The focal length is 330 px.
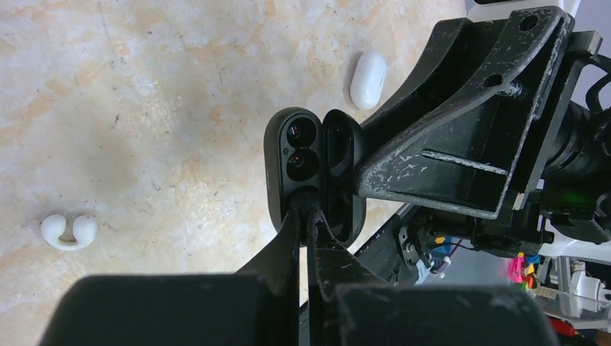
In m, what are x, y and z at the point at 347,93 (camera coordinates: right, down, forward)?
(0.047, -0.089, 0.373)

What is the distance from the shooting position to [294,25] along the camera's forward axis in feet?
1.039

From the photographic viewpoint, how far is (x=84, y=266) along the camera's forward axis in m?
0.211

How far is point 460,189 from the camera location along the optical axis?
170 mm

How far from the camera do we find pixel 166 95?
0.788ft

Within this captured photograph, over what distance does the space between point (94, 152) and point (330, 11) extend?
0.264m

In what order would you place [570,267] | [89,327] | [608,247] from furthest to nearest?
[570,267]
[608,247]
[89,327]

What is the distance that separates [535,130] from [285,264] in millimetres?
153

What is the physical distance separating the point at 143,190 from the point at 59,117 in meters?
0.067

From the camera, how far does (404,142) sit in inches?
5.65

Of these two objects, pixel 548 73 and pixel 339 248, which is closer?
pixel 339 248

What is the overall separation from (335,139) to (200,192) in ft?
0.498

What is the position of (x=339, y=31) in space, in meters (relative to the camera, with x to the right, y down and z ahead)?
(0.036, -0.153, 0.359)

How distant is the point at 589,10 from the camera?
50.5 cm

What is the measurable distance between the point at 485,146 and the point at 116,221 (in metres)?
0.230

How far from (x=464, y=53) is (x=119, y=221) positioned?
0.789 ft

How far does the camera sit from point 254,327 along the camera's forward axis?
31 millimetres

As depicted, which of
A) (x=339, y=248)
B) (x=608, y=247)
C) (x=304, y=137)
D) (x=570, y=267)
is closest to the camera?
(x=339, y=248)

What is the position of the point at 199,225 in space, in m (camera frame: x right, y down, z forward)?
(-0.083, 0.041, 0.262)

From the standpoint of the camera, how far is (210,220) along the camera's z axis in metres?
0.269

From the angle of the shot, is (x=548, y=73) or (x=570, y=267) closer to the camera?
(x=548, y=73)

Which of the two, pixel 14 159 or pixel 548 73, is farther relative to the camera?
pixel 14 159

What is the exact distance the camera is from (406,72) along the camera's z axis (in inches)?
17.87
